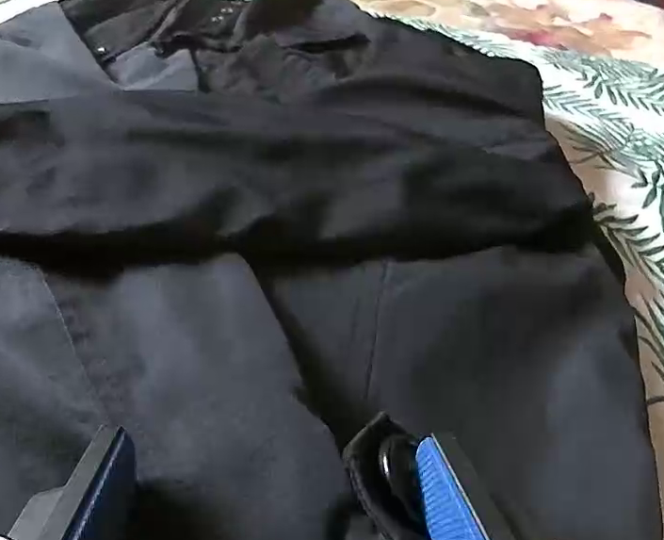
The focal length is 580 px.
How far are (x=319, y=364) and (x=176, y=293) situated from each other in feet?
0.164

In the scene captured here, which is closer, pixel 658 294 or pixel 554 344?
pixel 554 344

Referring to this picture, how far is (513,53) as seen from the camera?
1.704 feet

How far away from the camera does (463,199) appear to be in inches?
8.92

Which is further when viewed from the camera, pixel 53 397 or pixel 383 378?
pixel 383 378

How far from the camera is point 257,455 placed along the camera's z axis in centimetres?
12.3

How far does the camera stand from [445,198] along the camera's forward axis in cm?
22.5

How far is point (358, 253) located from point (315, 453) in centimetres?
9.9

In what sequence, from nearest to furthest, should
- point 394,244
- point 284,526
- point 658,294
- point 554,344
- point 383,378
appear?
point 284,526
point 383,378
point 554,344
point 394,244
point 658,294

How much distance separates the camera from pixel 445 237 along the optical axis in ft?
0.708

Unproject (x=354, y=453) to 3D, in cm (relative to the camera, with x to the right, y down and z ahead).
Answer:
(0.5, 4.0, 12.3)

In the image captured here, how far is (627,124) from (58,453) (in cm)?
45.3

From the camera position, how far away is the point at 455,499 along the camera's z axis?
9.1 cm

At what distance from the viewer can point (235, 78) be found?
343mm

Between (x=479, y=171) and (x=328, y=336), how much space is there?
109 mm

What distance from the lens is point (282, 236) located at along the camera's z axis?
0.204 meters

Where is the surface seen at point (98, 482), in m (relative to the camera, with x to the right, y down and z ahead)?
(-0.040, 0.037, 0.090)

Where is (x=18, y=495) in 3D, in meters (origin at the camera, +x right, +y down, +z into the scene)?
(-0.064, 0.047, 0.100)

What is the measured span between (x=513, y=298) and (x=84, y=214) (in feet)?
0.499

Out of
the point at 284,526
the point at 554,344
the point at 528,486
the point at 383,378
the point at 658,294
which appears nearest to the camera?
the point at 284,526

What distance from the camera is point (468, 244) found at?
0.217 meters

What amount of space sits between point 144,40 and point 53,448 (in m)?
0.355

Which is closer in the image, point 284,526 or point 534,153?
point 284,526
